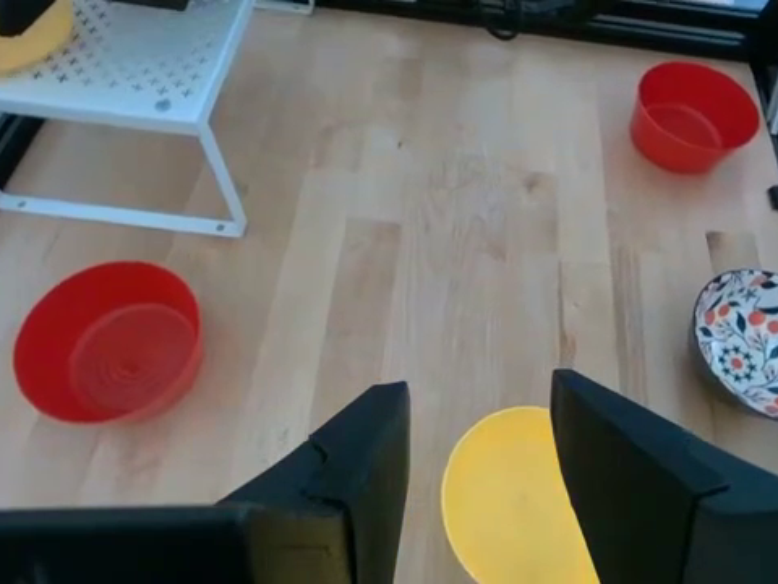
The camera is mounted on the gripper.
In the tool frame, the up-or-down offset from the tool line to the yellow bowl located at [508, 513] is 8.0 in down.
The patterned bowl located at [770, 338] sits 16.0 in from the gripper's fingertips.
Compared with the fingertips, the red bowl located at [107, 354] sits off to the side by 9.8 in to the left.
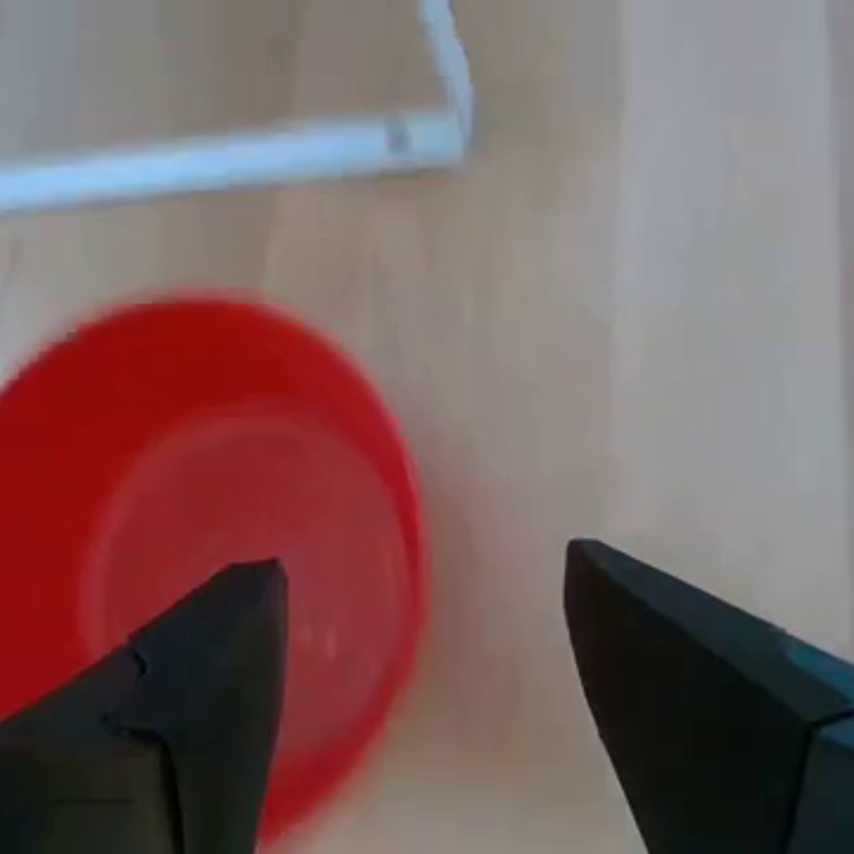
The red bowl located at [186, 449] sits 4.1 in from the gripper's fingertips.
